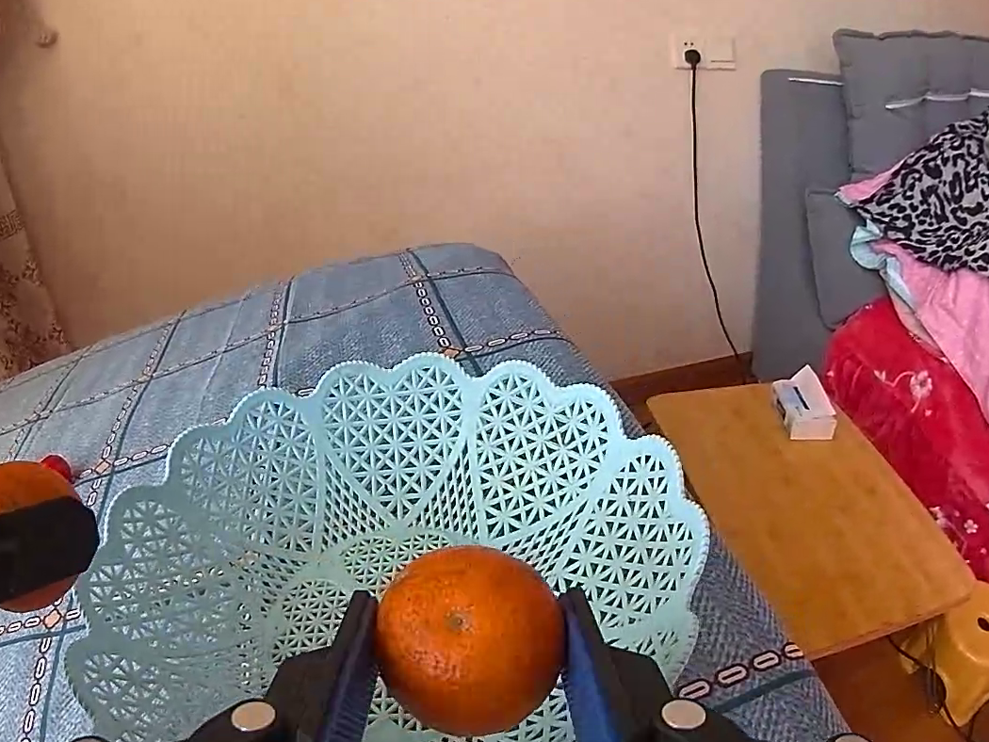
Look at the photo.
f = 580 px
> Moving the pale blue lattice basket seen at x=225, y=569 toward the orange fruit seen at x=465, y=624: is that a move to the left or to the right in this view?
right
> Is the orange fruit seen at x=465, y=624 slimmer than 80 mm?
Yes.
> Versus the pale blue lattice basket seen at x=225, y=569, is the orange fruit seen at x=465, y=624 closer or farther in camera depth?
closer
